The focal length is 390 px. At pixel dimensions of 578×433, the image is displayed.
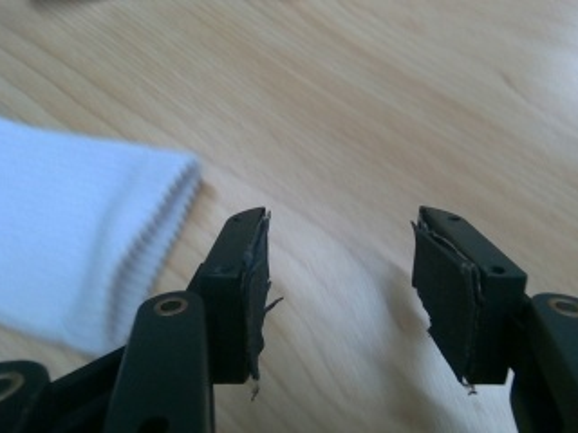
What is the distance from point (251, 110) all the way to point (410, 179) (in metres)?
0.069

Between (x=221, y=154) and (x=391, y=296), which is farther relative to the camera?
(x=221, y=154)

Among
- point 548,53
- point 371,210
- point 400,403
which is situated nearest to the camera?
point 400,403

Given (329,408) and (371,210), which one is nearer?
(329,408)

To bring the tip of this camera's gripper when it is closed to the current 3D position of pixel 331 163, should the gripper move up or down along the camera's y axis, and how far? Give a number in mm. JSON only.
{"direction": "up", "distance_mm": 26}

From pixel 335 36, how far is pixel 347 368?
0.137m

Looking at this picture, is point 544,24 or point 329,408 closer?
point 329,408

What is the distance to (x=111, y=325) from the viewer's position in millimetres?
117

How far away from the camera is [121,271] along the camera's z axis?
12.3 cm

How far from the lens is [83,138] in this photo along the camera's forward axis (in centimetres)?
15.5

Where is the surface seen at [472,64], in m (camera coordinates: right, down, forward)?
(0.077, -0.064, 0.160)

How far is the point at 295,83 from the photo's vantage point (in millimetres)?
163

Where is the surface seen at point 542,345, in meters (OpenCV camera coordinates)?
(0.039, 0.020, 0.059)

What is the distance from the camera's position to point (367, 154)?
0.146m

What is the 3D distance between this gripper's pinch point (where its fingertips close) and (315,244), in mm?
22

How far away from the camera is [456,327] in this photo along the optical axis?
0.076m

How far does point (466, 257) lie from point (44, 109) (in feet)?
0.577

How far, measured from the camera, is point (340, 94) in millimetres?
159

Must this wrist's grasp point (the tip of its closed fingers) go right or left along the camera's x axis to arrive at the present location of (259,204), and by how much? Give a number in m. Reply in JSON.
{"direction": "left", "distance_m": 0.025}

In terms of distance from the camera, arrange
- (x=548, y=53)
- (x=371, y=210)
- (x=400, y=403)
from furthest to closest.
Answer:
1. (x=548, y=53)
2. (x=371, y=210)
3. (x=400, y=403)

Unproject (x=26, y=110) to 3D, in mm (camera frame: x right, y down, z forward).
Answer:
(-111, -45, 170)

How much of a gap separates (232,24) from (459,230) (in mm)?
149

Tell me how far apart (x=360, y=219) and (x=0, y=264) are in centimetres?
12.4

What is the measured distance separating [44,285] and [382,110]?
13.5 cm

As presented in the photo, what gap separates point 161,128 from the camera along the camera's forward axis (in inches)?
6.28

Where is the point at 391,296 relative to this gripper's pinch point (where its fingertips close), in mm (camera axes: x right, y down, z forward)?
(18, 19, 12)

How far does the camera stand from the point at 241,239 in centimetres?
8.4
